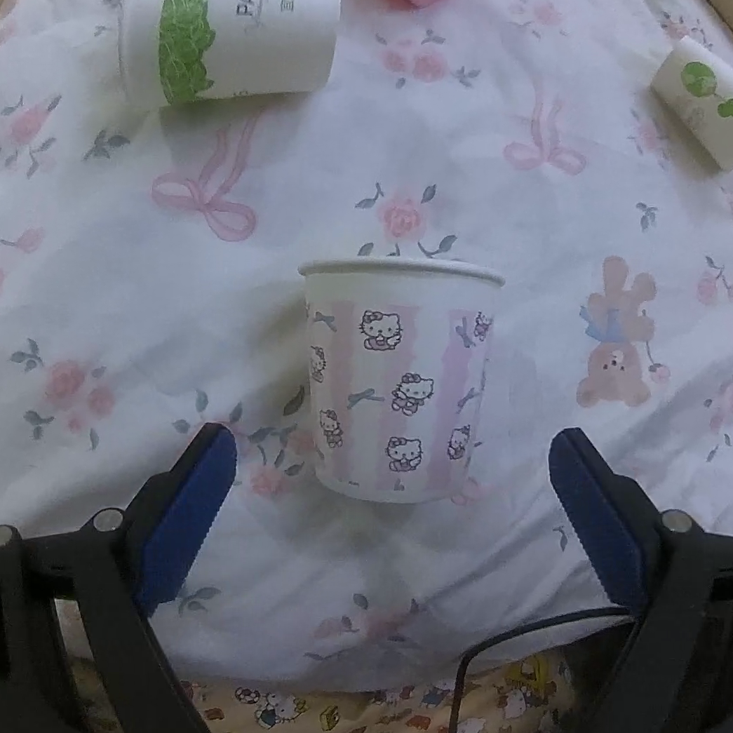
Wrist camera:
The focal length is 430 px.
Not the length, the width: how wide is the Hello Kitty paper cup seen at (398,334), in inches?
2.1 inches.
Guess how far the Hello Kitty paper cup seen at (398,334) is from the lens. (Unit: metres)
0.115 metres.
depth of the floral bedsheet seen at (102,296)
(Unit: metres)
0.144 metres.
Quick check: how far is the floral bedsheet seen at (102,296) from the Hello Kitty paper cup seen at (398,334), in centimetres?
12.1 centimetres.
